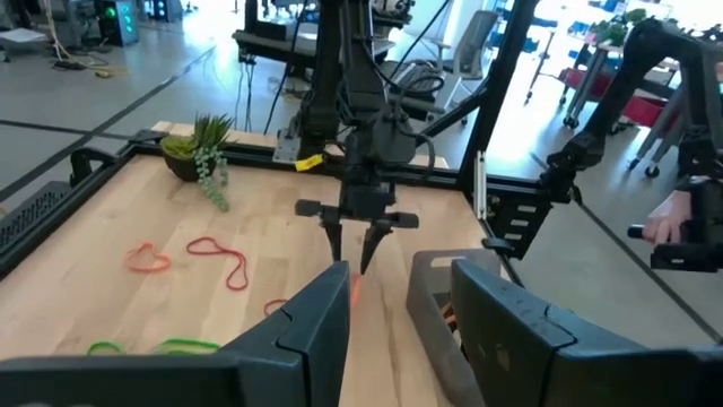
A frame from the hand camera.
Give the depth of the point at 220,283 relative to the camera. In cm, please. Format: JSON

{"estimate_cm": 50.8}

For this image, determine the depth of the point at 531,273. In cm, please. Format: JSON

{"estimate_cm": 198.0}

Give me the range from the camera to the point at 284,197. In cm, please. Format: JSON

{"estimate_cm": 71.2}

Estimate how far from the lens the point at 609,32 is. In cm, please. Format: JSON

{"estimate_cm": 406.5}

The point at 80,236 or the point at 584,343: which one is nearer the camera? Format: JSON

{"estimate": "point at 584,343"}

